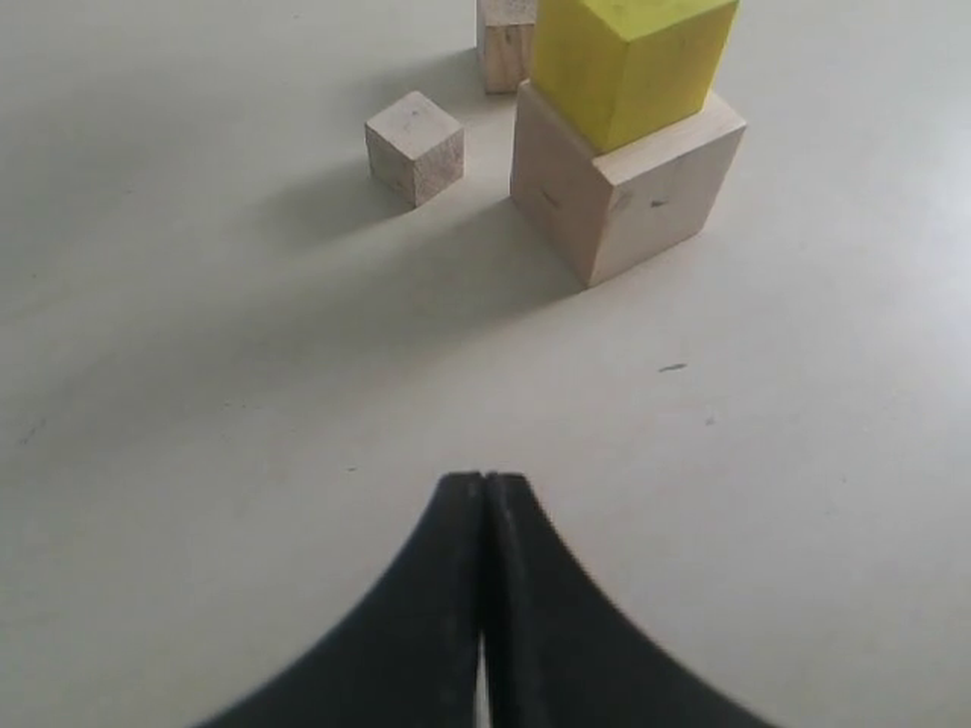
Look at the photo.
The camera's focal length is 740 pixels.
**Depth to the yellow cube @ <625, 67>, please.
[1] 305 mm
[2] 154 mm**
[1]

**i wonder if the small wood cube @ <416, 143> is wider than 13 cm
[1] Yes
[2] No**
[2]

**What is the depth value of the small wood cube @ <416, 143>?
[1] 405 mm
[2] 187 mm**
[1]

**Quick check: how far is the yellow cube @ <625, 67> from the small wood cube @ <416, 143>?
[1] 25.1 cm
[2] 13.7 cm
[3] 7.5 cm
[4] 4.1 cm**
[2]

